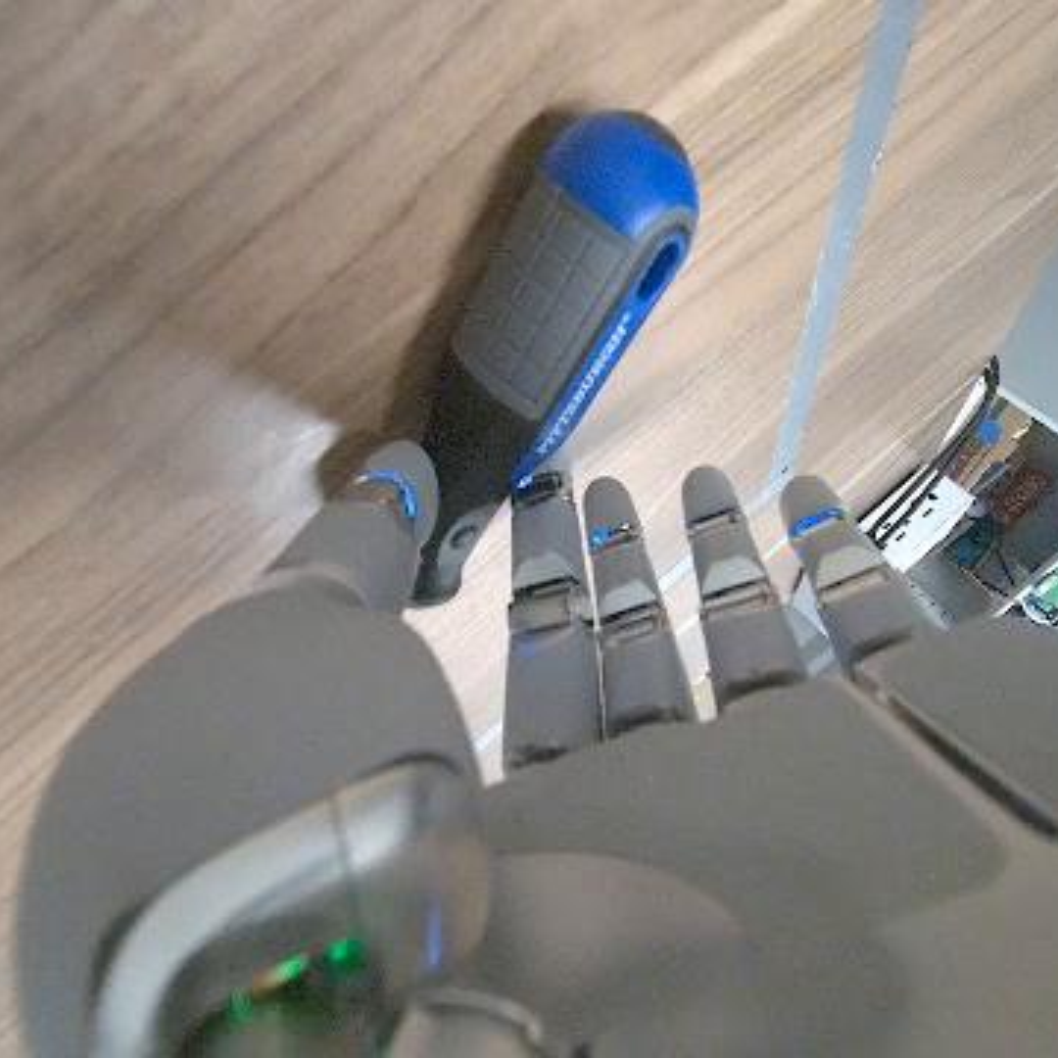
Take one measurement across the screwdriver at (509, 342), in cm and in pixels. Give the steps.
Physical size ≈ 3.2 cm
Endpoints: (459, 316), (597, 389)
Apparent size = √((597 - 459)² + (389 - 316)²) = 156 px
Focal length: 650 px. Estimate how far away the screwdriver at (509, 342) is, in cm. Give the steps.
Distance = focal length × physical size / apparent size = 650 × 3.2 / 156 = 13.3 cm
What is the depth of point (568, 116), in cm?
13.1
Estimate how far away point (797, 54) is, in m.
0.156
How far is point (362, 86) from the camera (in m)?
0.105
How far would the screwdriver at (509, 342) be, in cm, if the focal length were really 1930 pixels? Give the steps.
Distance = focal length × physical size / apparent size = 1930 × 3.2 / 156 = 39.6 cm
